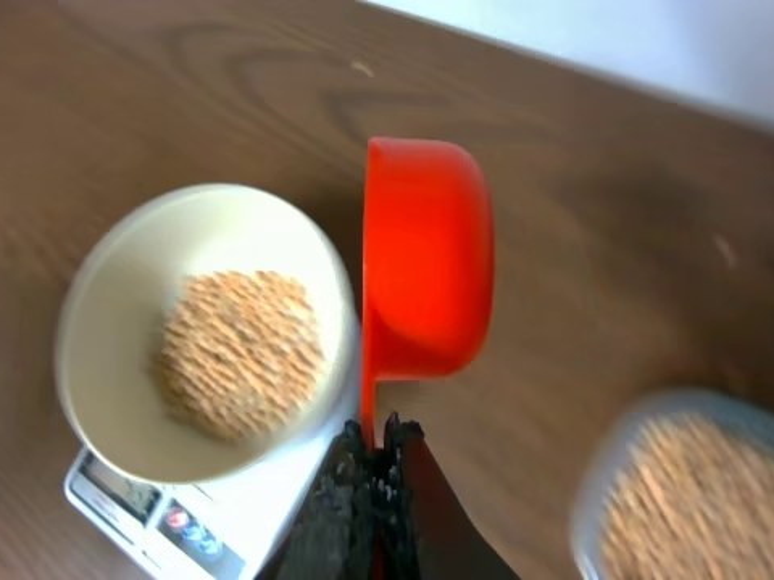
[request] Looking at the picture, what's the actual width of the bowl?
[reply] 171 millimeters
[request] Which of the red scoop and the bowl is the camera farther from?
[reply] the bowl
